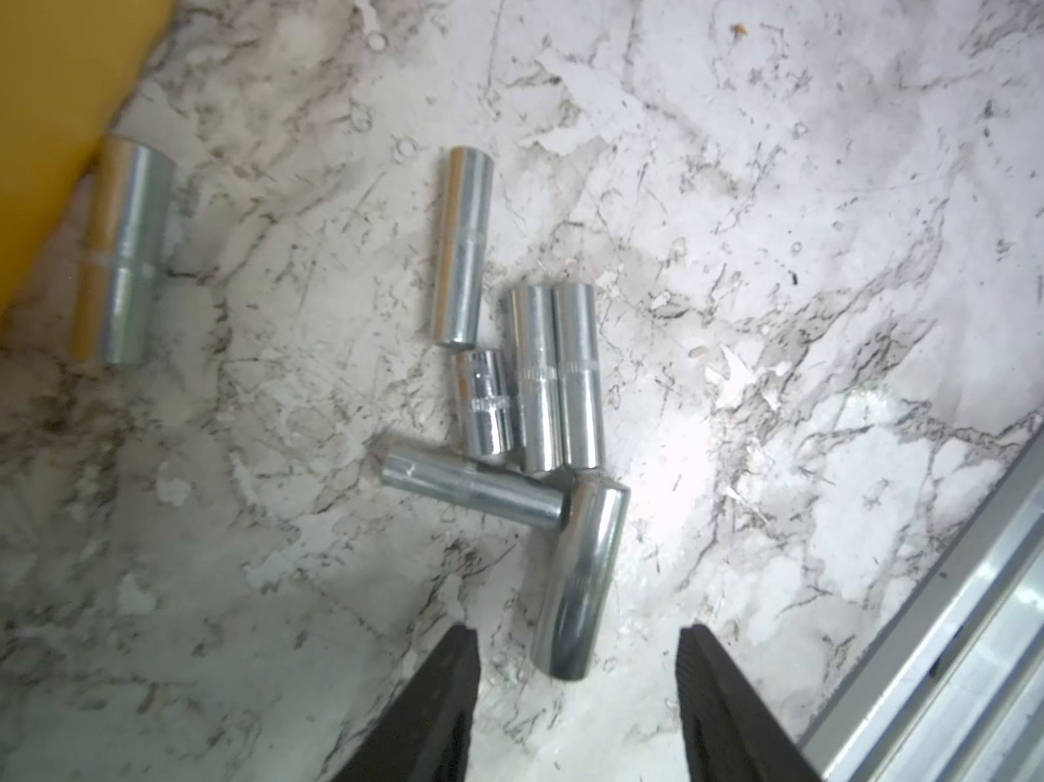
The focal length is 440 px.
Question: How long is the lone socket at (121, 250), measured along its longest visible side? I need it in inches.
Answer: close to 1.7in

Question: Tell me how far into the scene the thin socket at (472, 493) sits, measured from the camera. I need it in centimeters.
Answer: 11.0cm, roughly.

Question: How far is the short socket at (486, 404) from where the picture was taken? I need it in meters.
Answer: About 0.109m from the camera.

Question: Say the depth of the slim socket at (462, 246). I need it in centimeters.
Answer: It's roughly 10.8cm from the lens.

